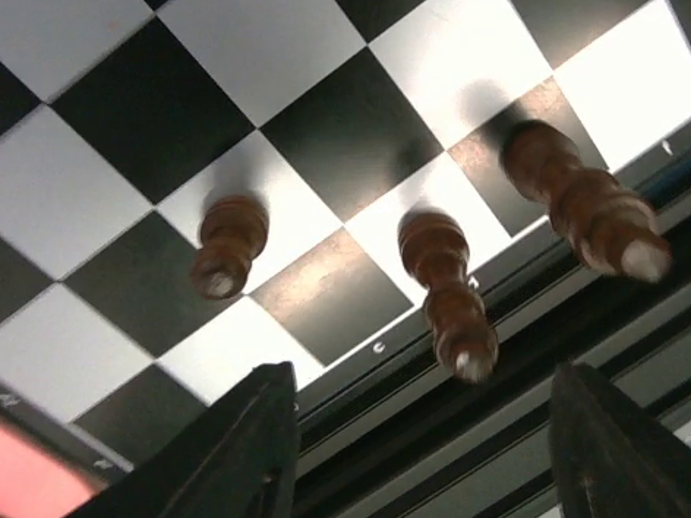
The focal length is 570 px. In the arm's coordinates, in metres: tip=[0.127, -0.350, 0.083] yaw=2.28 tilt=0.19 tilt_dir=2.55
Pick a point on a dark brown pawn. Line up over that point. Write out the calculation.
Dark brown pawn: at (432, 242)
Where the gripper would land: (386, 245)
Error right in the image ~ 0.010 m
Error up in the image ~ 0.004 m
Image right, in the arm's axes = (cos(yaw), sin(yaw)) = (cos(2.28), sin(2.28)) = (-0.651, 0.759)
Image up, in the arm's axes = (-sin(yaw), cos(yaw)) = (-0.759, -0.651)
Move = error right * image right + error up * image up = 0.010 * (-0.651, 0.759) + 0.004 * (-0.759, -0.651) = (-0.010, 0.005) m
Target = tip + move = (0.127, -0.350) + (-0.010, 0.005) = (0.117, -0.345) m
Distance to move = sqrt((-0.010)**2 + 0.005**2) = 0.011 m
Lined up already (within 0.02 m)? 0.011 < 0.02, so yes
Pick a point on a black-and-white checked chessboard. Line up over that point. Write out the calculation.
Black-and-white checked chessboard: at (312, 22)
Where the gripper would land: (386, 245)
Error right in the image ~ -0.015 m
Error up in the image ~ 0.056 m
Image right, in the arm's axes = (cos(yaw), sin(yaw)) = (cos(2.28), sin(2.28)) = (-0.651, 0.759)
Image up, in the arm's axes = (-sin(yaw), cos(yaw)) = (-0.759, -0.651)
Move = error right * image right + error up * image up = -0.015 * (-0.651, 0.759) + 0.056 * (-0.759, -0.651) = (-0.033, -0.048) m
Target = tip + move = (0.127, -0.350) + (-0.033, -0.048) = (0.094, -0.398) m
Distance to move = sqrt((-0.033)**2 + (-0.048)**2) = 0.058 m
Lined up already (within 0.02 m)? 0.058 >= 0.02, so no
